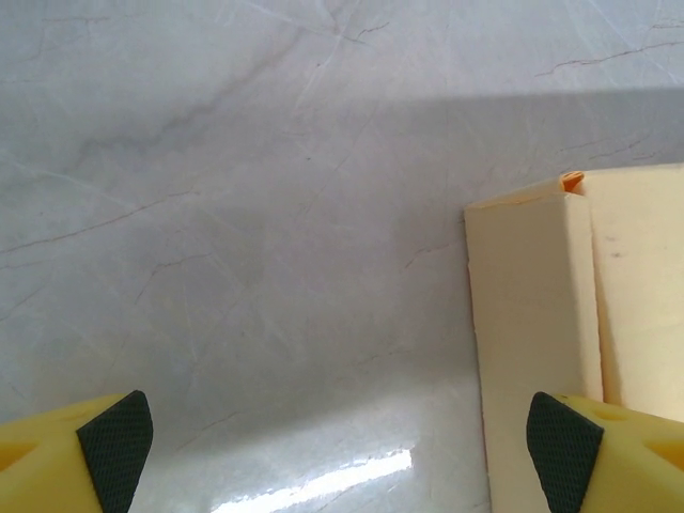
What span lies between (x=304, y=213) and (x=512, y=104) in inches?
2.98

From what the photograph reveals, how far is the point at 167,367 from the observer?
4.04 inches

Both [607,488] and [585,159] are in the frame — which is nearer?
[607,488]

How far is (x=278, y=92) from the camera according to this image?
4.31 inches

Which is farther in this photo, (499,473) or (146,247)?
(499,473)

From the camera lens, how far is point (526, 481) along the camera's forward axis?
0.368 feet

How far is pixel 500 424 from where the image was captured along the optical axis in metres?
0.120

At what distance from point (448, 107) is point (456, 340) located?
69 millimetres

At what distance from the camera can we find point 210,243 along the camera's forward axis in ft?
0.344

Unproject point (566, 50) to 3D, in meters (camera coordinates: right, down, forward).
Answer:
(0.076, -0.068, 0.136)

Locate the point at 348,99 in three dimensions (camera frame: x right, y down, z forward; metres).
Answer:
(0.004, -0.043, 0.115)

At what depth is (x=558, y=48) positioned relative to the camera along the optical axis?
0.445 feet

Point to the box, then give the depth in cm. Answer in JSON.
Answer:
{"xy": [577, 310], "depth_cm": 8.8}

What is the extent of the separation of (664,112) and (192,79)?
161 mm

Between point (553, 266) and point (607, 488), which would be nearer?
point (607, 488)

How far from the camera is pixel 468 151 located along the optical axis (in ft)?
0.414

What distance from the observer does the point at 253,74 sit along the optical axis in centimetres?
10.7

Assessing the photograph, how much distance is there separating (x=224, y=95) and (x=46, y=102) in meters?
0.040
